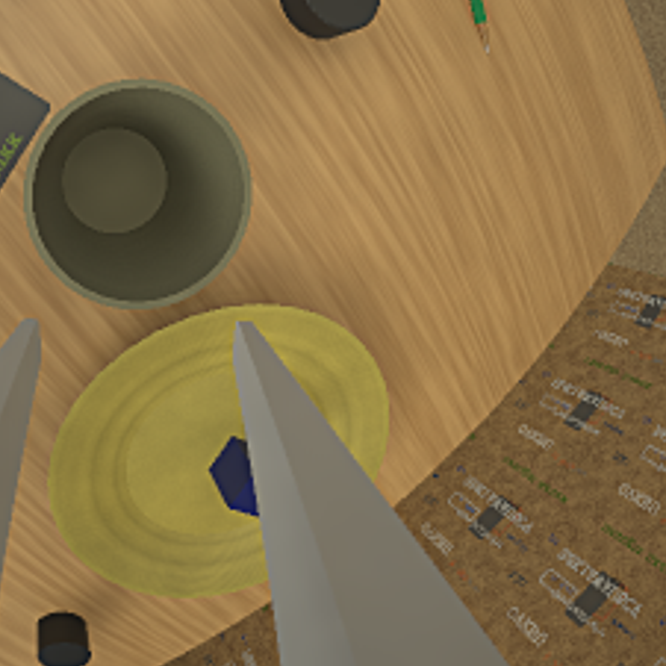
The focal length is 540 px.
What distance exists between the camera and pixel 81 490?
0.866 feet

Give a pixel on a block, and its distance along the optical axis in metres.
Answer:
(234, 475), 0.288 metres

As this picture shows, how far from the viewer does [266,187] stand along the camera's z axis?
0.889 ft

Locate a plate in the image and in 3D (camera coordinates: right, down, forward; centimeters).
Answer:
(172, 440), at (-8.4, 6.2, 29.0)

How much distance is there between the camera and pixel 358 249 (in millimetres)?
311

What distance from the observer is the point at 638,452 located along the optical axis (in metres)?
0.523

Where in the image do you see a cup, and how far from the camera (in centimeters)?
(137, 193), 23.5 centimeters

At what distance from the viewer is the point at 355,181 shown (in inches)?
11.68
